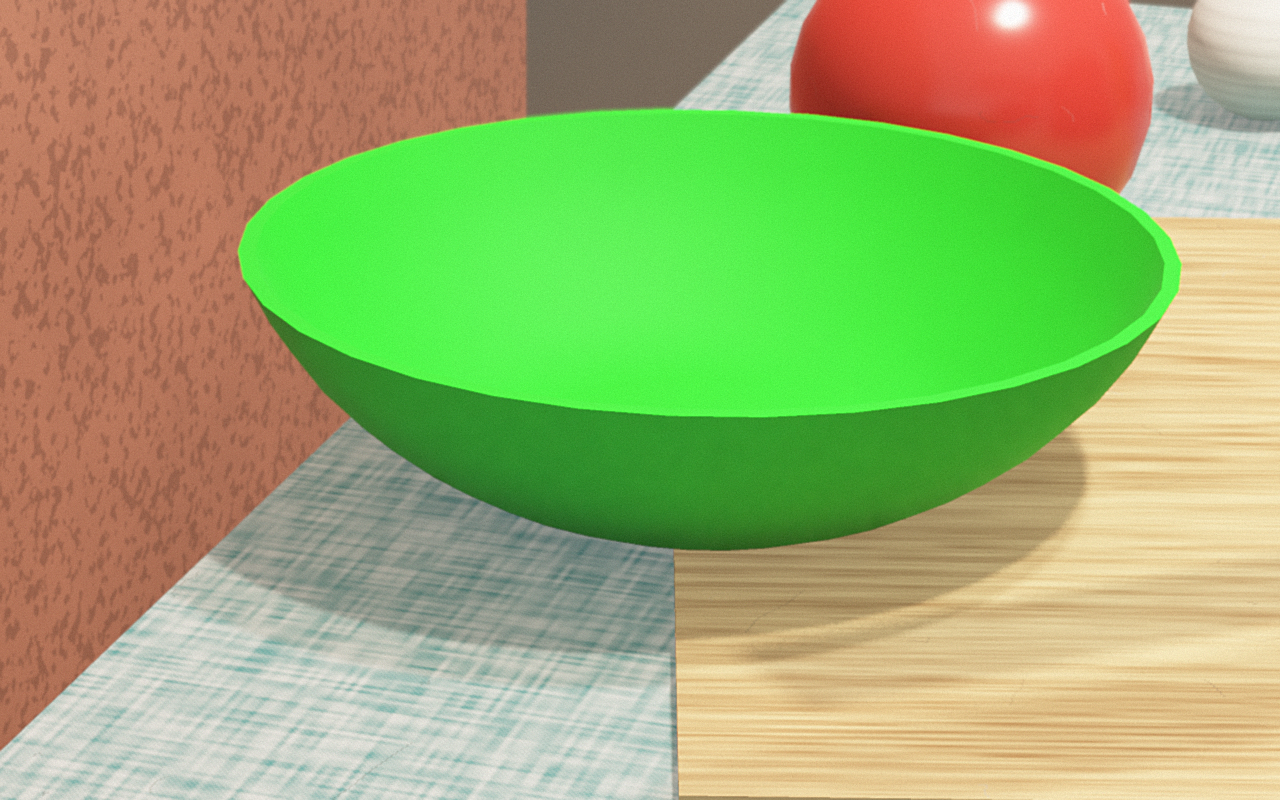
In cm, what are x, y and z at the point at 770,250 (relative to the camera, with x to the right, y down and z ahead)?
(2.6, -3.0, 68.5)

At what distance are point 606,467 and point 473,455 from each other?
0.081 ft

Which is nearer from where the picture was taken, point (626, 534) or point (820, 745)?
point (820, 745)

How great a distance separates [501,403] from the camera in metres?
0.55

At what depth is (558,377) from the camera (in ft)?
2.17

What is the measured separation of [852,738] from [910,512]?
6.2 cm

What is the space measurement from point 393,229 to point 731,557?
0.11 meters

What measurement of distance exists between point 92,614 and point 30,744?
24.5cm

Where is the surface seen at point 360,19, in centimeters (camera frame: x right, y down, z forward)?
(-7.2, -9.8, 89.1)

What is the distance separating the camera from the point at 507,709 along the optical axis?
21.45 inches

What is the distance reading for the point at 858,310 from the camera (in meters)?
0.67

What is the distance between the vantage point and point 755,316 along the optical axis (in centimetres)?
67.8

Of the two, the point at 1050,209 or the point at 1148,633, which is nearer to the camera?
the point at 1148,633

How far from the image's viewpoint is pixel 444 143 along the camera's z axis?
2.214 feet

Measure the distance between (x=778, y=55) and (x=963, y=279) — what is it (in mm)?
246

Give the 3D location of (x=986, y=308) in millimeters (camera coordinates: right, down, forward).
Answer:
(66, -17, 658)

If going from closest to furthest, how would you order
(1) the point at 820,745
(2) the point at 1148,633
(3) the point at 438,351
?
(1) the point at 820,745 < (2) the point at 1148,633 < (3) the point at 438,351

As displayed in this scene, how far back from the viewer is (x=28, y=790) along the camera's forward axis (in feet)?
1.70

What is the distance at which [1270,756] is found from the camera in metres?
0.53

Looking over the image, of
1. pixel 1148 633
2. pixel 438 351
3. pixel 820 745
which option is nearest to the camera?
pixel 820 745

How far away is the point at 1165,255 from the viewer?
2.015 ft

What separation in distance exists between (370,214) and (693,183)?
7.0 cm
